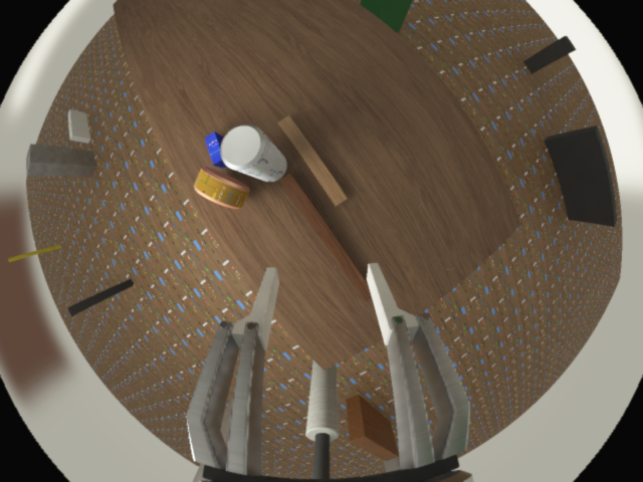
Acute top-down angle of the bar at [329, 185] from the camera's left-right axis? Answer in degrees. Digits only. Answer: 56
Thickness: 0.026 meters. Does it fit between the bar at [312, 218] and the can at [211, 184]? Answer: yes
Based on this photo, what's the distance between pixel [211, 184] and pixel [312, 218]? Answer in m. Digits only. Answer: 0.158
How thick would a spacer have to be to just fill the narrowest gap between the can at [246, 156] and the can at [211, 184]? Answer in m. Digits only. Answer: 0.020
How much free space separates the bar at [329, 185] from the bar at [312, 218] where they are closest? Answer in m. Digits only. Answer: 0.027
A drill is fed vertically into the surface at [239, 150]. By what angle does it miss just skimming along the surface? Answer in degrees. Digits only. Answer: 90
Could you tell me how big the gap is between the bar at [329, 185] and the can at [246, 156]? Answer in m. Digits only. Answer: 0.023
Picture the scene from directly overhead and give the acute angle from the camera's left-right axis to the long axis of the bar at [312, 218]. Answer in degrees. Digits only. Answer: 55
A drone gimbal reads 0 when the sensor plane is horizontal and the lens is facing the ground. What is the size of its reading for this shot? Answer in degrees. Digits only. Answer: 9
